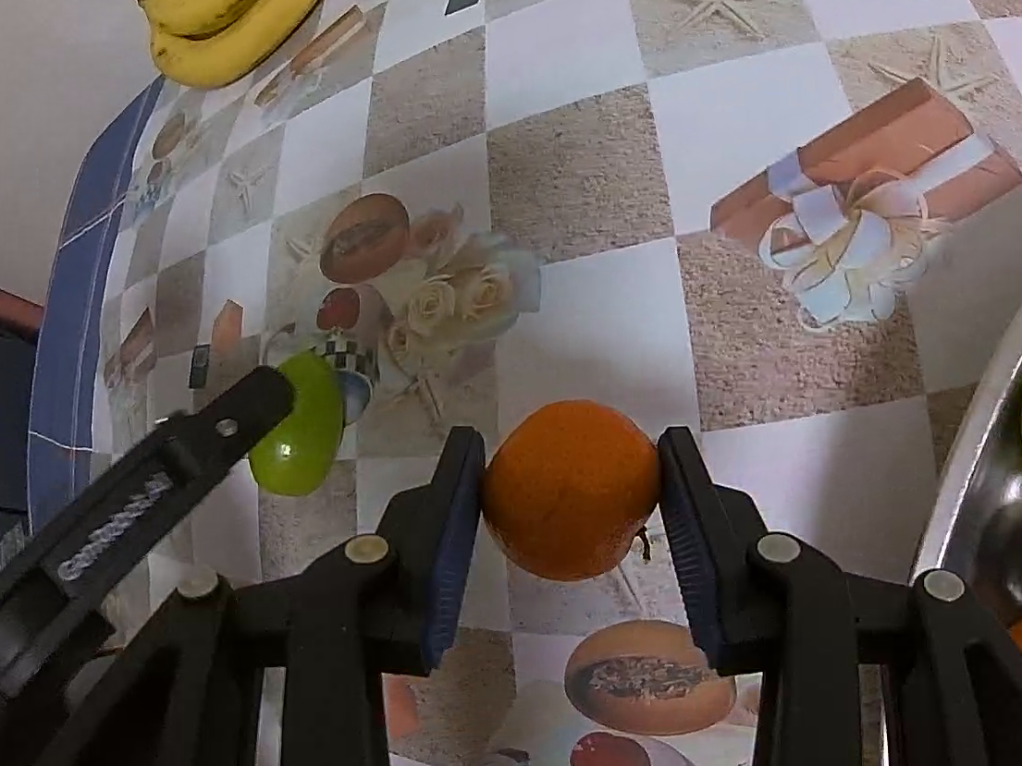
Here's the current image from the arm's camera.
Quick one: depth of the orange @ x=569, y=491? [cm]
10.4 centimetres or so.
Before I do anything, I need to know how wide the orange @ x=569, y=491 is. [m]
My estimate is 0.033 metres.
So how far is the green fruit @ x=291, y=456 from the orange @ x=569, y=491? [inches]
My estimate is 5.3 inches.
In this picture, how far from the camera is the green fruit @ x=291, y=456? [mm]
About 187 millimetres from the camera.
